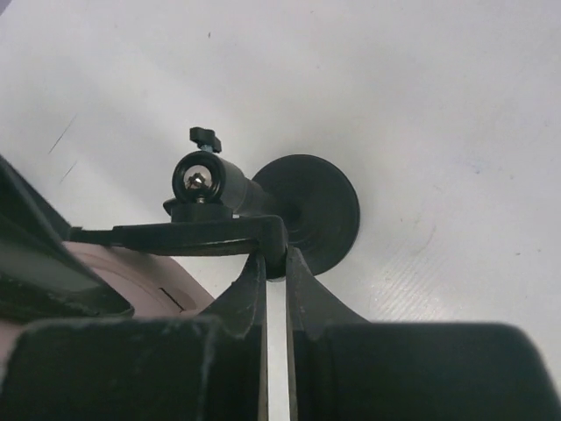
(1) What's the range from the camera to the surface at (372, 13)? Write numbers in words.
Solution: Thirty-four centimetres.
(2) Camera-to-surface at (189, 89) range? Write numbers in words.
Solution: Thirty-eight centimetres.
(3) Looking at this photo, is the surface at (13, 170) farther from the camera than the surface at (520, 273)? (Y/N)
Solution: Y.
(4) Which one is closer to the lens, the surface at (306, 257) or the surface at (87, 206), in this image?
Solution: The surface at (306, 257).
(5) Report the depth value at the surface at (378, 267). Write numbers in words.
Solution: Thirty-one centimetres.
